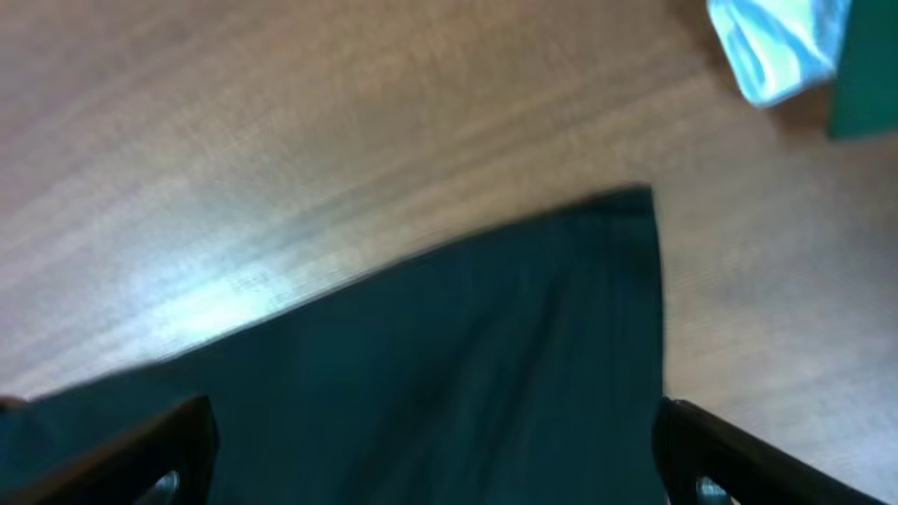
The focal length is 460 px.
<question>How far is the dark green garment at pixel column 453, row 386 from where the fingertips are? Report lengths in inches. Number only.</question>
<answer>5.4</answer>
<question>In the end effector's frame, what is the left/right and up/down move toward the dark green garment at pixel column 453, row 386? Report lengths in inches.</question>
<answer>0.2 right, then 3.3 down</answer>
